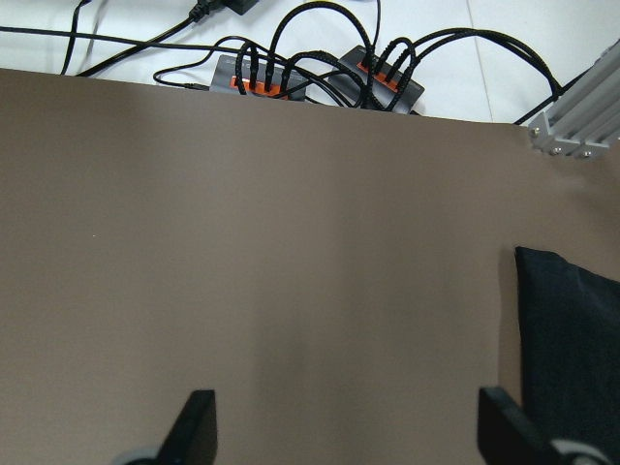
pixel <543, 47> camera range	57cm
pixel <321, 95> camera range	45cm
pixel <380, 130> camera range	39cm
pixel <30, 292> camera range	28cm
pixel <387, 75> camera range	47cm
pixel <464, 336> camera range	33cm
